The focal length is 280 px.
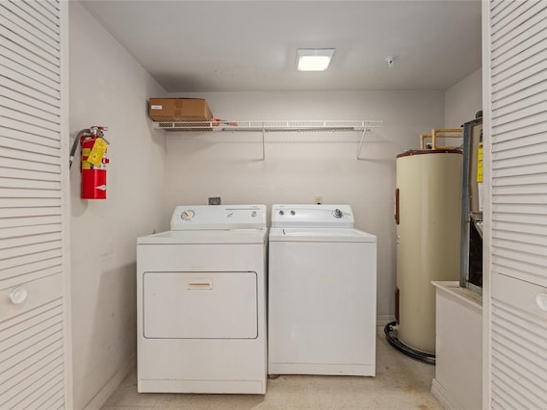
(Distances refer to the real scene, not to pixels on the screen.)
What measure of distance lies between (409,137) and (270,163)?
1415 mm

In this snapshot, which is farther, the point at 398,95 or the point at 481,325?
the point at 398,95

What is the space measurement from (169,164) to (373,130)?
2.07 m

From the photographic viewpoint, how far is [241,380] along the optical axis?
1726 millimetres

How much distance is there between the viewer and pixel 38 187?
94cm

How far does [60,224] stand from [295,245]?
130 cm

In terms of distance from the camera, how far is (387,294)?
284cm

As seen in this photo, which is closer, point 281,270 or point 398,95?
point 281,270

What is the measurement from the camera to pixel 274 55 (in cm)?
211

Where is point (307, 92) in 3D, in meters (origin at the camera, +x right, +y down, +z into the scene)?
(0.34, -1.12, 2.81)

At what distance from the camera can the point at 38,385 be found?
0.92 m

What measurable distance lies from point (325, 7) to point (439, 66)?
1.28 meters

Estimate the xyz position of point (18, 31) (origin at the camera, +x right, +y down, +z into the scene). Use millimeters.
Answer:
(-792, -541, 862)

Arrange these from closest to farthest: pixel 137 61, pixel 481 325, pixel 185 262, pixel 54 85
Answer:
pixel 54 85
pixel 481 325
pixel 185 262
pixel 137 61

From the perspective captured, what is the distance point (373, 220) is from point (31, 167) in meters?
2.64

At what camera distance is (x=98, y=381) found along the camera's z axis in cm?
168

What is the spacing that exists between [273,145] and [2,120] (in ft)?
7.17

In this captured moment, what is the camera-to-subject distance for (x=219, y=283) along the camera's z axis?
172 centimetres

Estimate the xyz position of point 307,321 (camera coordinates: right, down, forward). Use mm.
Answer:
(230, 792, 1911)

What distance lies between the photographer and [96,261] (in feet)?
5.47

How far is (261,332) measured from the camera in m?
1.72

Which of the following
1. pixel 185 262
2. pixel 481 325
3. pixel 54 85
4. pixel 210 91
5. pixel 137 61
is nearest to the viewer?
pixel 54 85

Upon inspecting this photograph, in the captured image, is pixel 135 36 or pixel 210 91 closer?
pixel 135 36
